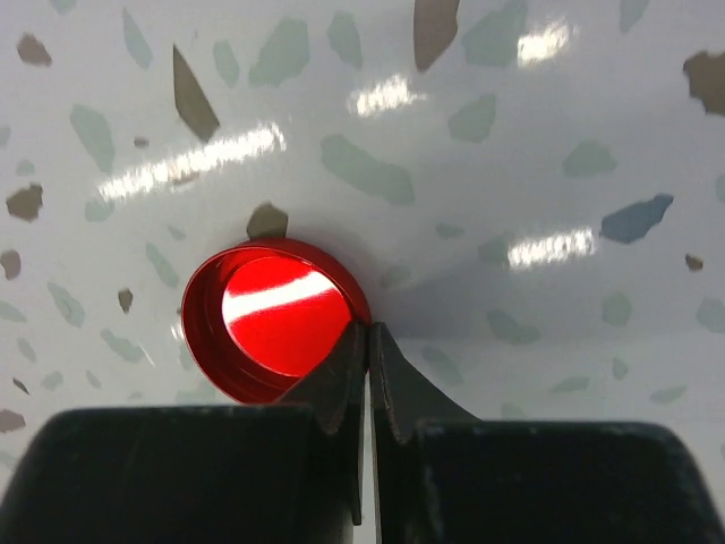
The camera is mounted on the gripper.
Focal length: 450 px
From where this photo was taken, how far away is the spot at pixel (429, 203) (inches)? 5.3 inches
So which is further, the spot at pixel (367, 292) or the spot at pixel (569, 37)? the spot at pixel (367, 292)
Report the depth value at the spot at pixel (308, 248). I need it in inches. 5.7 inches
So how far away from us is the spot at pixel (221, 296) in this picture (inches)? 6.2 inches
